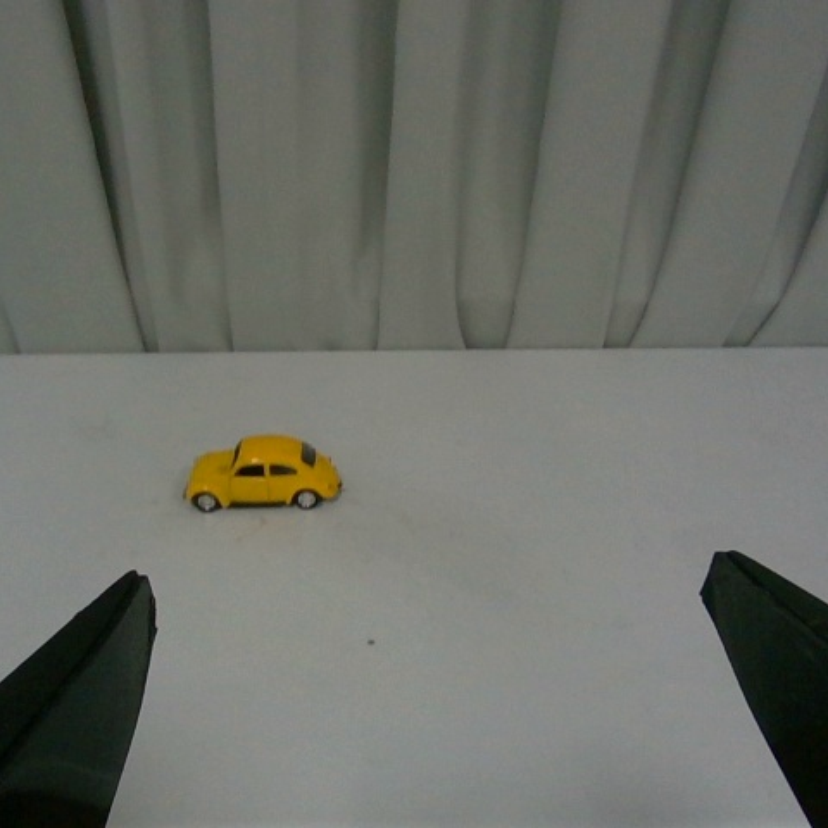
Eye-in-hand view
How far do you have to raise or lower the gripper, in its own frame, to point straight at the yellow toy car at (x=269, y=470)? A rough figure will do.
20 centimetres down

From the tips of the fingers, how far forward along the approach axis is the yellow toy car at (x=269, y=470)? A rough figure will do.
~32 centimetres

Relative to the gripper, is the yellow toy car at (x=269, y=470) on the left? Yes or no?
yes

